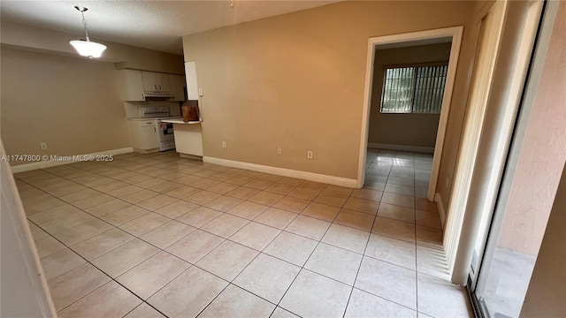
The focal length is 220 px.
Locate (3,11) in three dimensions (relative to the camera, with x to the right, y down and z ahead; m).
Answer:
(-3.84, -2.02, 3.05)

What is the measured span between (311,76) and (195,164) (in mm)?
2950

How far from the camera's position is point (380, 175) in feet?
12.5

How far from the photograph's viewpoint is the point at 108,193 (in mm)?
3172

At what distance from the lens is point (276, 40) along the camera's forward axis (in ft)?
11.0

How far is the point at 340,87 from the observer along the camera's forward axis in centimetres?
304

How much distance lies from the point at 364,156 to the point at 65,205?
3950 mm

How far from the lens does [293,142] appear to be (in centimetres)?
361

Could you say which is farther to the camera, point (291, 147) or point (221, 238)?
point (291, 147)

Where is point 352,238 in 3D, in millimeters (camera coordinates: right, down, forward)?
(645, 744, 2068)

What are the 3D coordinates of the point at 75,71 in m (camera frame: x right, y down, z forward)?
(-4.33, -1.84, 4.64)

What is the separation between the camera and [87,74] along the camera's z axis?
4.81 m

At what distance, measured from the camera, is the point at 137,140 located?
558cm

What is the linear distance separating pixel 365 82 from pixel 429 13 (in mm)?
913

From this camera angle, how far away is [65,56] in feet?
14.5

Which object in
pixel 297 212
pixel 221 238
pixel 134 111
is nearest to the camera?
pixel 221 238

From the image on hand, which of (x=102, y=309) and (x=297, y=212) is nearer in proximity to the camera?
(x=102, y=309)

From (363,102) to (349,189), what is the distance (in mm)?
1213

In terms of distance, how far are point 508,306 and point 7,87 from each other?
6.94 m

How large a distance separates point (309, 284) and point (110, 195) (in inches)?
119

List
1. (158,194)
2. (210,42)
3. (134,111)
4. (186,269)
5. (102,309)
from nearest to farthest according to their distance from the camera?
1. (102,309)
2. (186,269)
3. (158,194)
4. (210,42)
5. (134,111)

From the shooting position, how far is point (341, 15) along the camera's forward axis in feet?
9.32

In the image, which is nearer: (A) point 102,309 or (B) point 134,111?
(A) point 102,309
